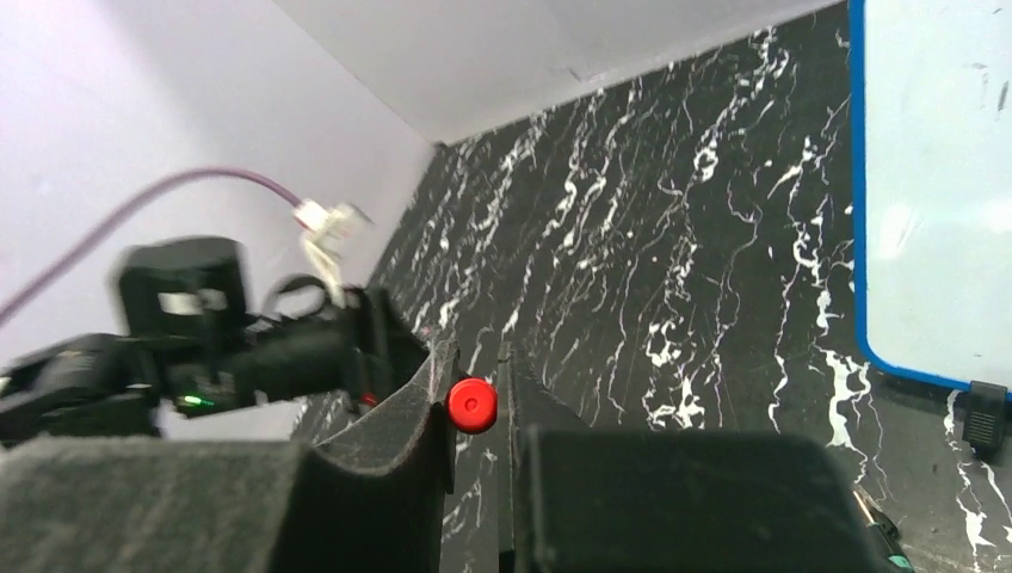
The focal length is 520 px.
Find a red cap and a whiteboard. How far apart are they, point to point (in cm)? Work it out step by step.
Red cap: pixel (473, 402), depth ≈ 9.8 cm
Whiteboard: pixel (929, 44), depth ≈ 21.5 cm
Offset across the image ≈ 22.2 cm
Depth offset = 21.5 - 9.8 = 11.7 cm
Distance = √(offset across the image² + depth offset²) = √(22.2² + 11.7²) = 25.1 cm
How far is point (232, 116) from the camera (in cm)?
77.4
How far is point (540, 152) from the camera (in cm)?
71.5
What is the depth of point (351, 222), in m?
0.379
